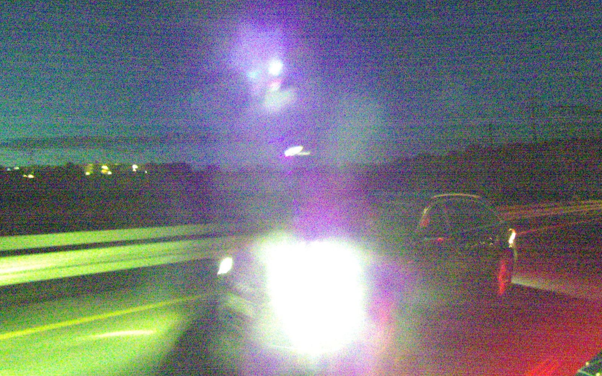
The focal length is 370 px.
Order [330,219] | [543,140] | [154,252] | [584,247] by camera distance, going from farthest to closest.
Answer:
[543,140] > [154,252] > [584,247] > [330,219]

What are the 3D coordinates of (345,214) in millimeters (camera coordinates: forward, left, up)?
(5203, -622, -354)

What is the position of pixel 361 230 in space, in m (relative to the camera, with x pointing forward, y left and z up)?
(5.46, -0.88, -0.60)

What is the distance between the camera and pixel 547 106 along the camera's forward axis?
209 feet

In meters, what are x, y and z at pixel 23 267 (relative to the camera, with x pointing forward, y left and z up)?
(74.77, 56.89, -15.72)

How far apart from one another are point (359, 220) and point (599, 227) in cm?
1458

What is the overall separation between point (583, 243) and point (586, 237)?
165 cm

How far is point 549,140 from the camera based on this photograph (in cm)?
6387

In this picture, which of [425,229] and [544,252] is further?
[544,252]

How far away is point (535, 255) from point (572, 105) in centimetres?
7011

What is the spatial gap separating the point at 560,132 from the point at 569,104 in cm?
586

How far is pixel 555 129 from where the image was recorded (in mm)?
65282

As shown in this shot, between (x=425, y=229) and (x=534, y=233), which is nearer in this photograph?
(x=425, y=229)

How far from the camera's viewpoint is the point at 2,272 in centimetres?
7116

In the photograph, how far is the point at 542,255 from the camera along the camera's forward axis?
8471mm

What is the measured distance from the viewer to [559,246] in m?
9.81

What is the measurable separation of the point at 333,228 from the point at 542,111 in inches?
2908

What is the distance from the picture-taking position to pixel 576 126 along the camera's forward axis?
67.2 m

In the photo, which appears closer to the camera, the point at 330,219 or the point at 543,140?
the point at 330,219

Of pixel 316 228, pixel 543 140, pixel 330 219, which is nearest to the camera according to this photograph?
pixel 316 228

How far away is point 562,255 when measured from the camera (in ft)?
27.9

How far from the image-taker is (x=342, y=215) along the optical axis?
16.7 ft

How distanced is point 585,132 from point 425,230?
84147 millimetres
